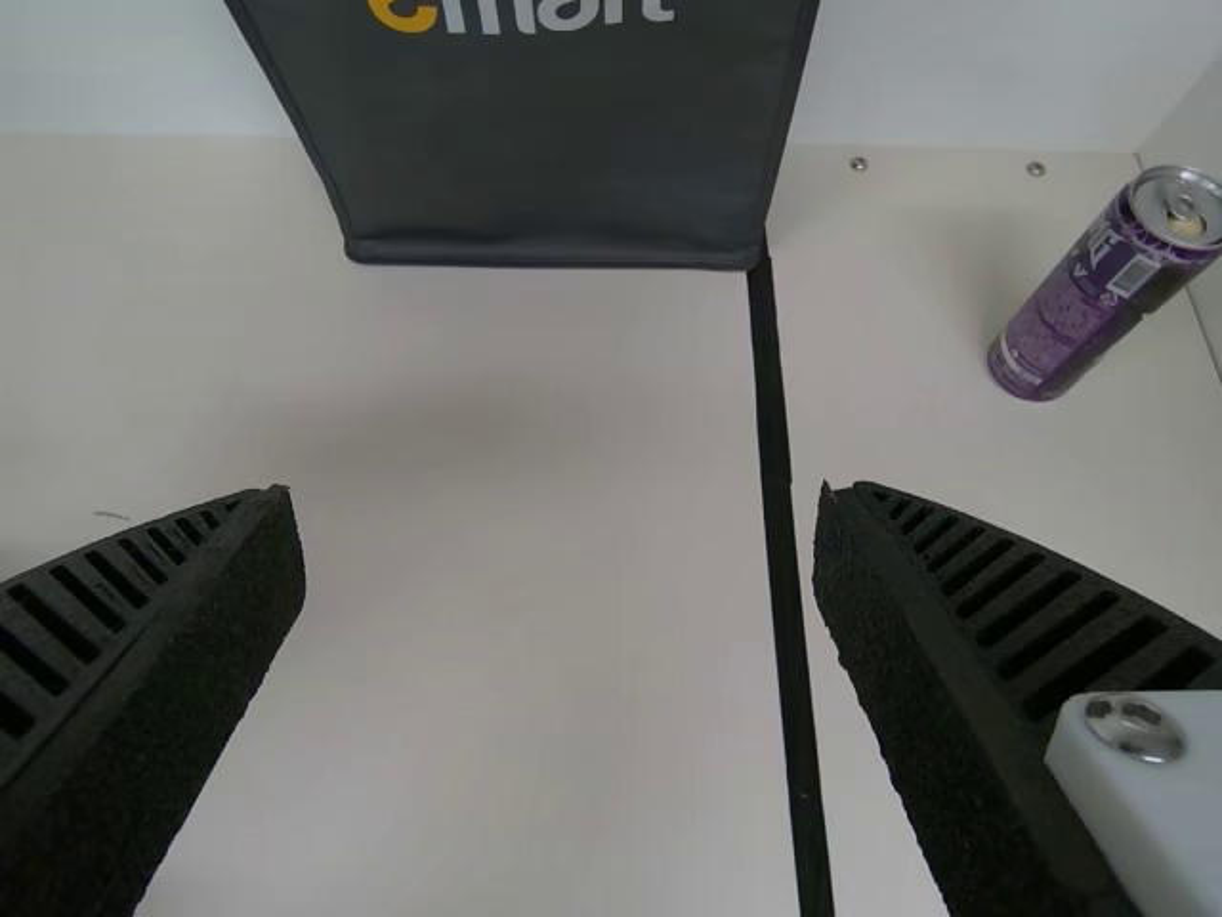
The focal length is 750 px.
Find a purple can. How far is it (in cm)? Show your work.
Location: (1156, 237)
Edges: (1073, 248), (1142, 317)
Span in pixels = sqrt((1142 - 1073)^2 + (317 - 248)^2) = 98 px
Actual span: about 5.2 cm
Depth = focal length * actual span / span in pixels = 750 * 5.2 / 98 = 39.8 cm
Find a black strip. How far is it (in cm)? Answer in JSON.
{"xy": [812, 864], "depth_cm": 38.2}
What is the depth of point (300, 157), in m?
0.57
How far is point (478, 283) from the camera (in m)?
0.53
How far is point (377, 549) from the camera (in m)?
0.45
